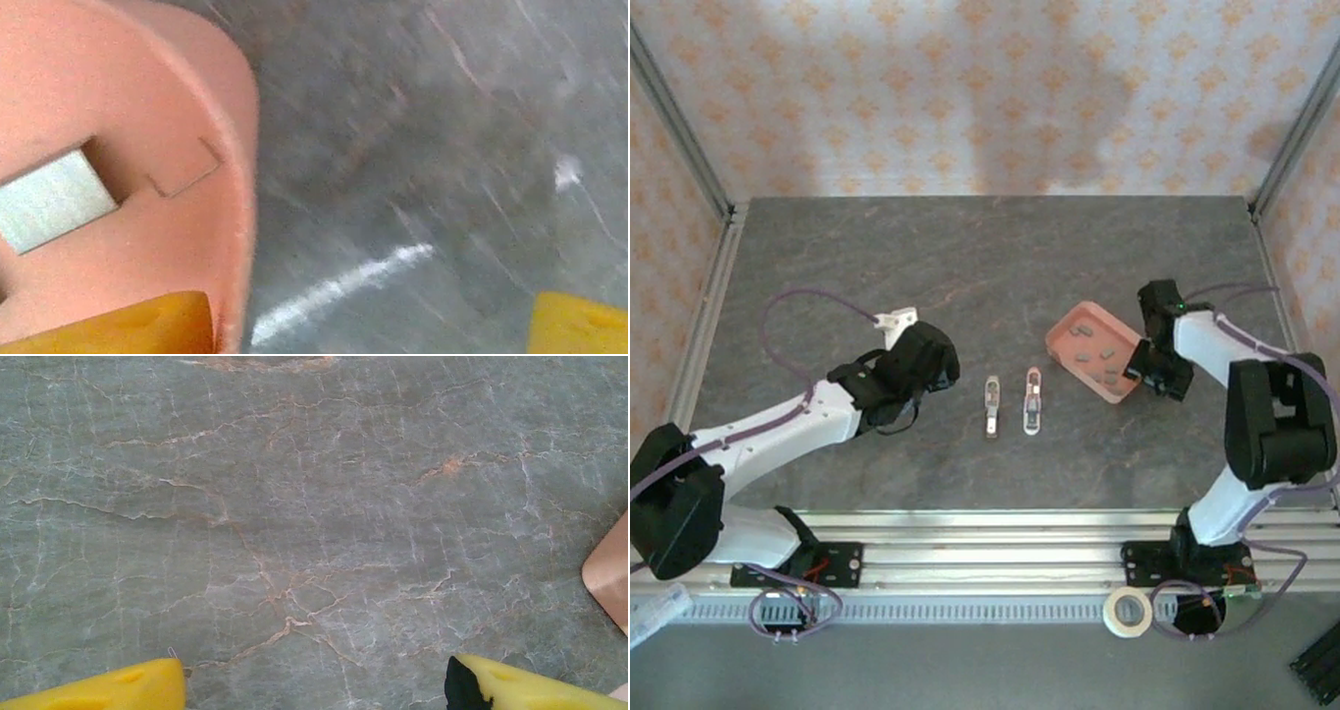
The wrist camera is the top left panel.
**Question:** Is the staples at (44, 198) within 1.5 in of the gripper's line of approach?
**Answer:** no

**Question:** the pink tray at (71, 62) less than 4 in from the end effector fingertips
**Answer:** yes

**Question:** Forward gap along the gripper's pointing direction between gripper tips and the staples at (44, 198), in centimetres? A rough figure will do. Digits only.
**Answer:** 1

